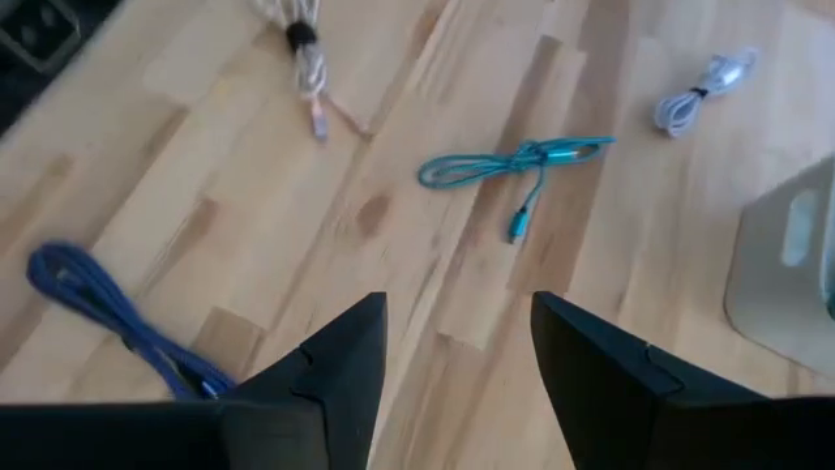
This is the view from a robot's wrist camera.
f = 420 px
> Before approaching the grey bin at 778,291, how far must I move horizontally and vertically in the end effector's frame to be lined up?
22.2 cm right / 7.7 cm down
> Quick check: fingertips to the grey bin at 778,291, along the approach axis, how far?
15.0 cm
